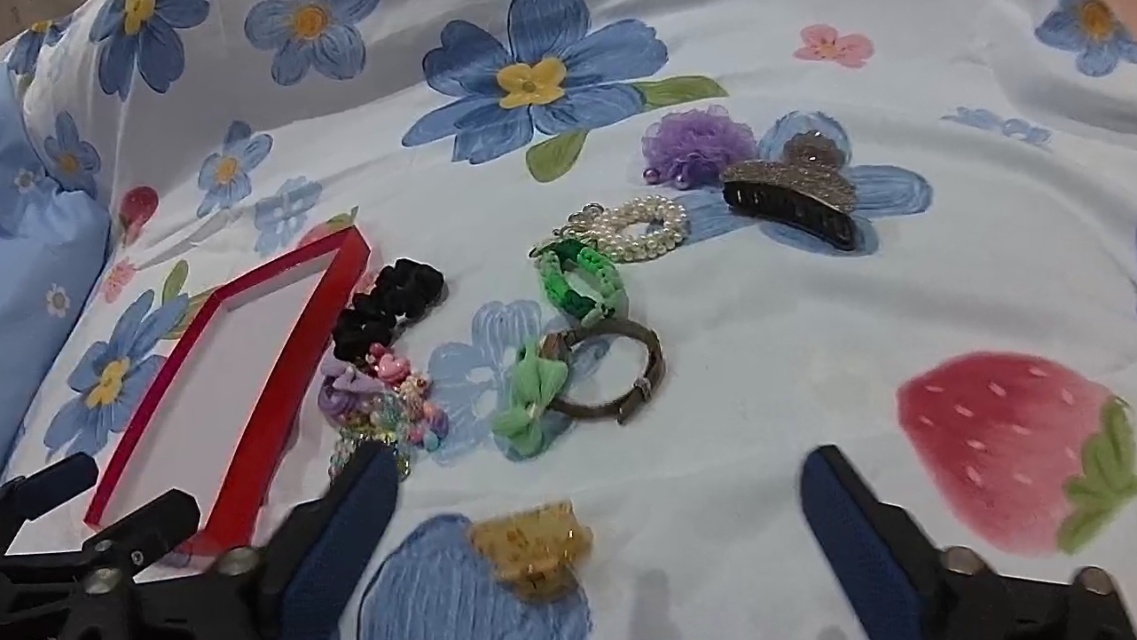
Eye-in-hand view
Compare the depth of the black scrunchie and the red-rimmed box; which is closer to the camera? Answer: the black scrunchie
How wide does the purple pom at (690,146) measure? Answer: around 7.6 cm
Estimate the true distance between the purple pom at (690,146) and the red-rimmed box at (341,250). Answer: around 27.7 cm
